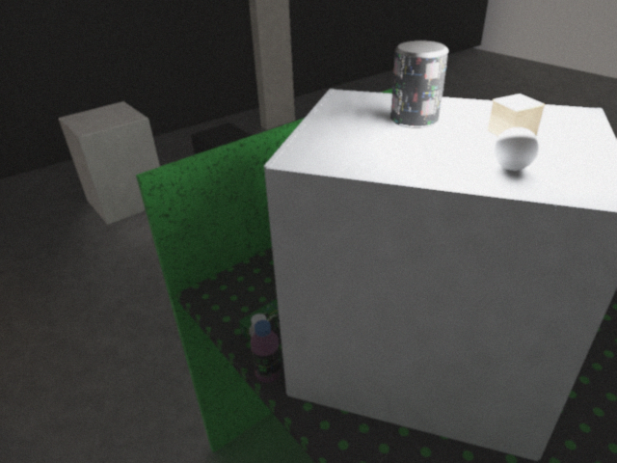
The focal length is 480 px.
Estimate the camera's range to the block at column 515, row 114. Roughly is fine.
~642 mm
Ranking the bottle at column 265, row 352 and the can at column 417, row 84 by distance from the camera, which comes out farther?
the bottle
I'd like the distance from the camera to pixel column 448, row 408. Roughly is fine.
~784 mm
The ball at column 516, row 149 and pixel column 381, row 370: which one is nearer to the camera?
the ball at column 516, row 149
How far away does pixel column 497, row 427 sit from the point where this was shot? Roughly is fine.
~772 mm
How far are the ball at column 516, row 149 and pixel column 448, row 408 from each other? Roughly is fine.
~444 mm
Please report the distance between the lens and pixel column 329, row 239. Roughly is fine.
~664 mm
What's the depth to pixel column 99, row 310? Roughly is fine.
~2132 mm
